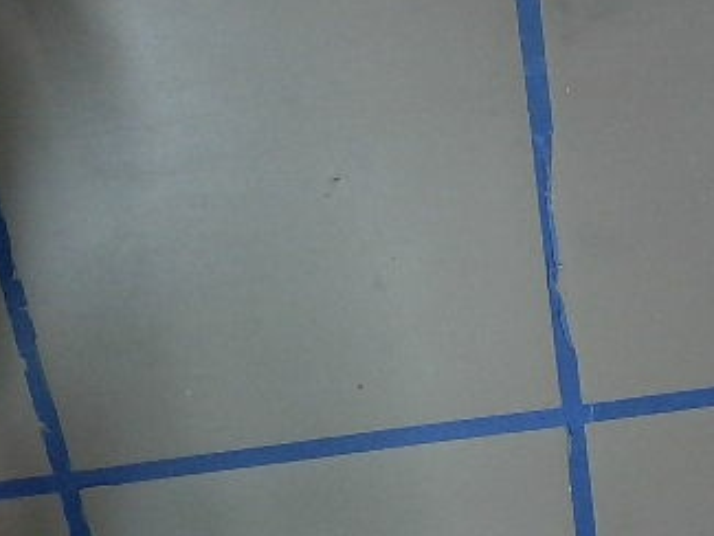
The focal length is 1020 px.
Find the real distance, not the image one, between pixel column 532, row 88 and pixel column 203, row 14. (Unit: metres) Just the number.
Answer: 0.141
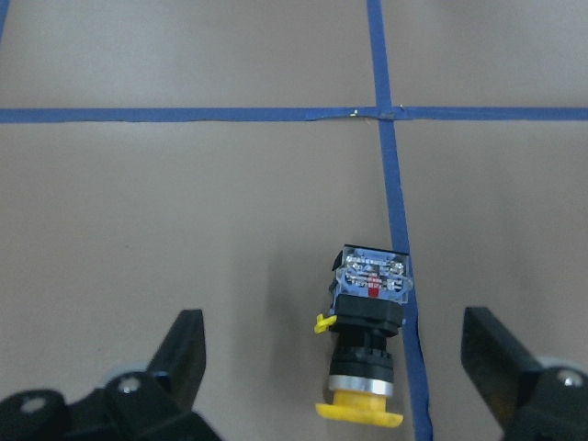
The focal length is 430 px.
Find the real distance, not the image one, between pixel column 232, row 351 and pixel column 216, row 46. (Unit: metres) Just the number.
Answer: 0.189
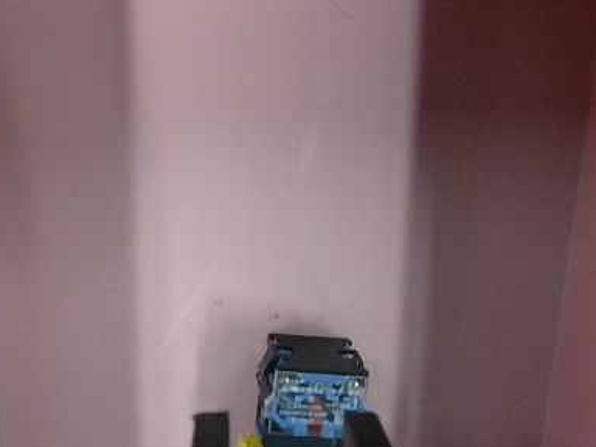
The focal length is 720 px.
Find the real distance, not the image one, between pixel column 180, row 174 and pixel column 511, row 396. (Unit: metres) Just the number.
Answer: 0.157
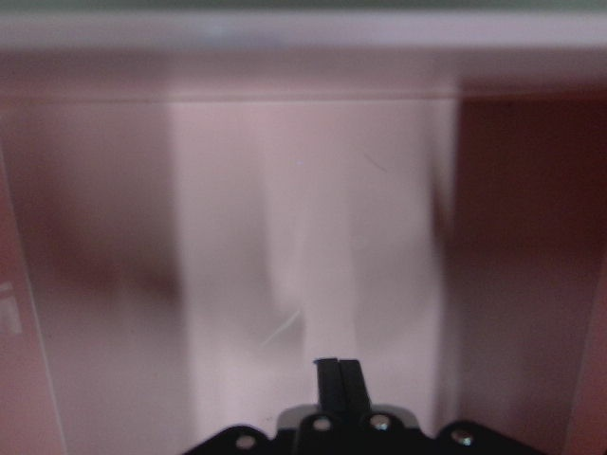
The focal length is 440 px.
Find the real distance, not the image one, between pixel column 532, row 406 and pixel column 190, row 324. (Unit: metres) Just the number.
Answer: 0.147
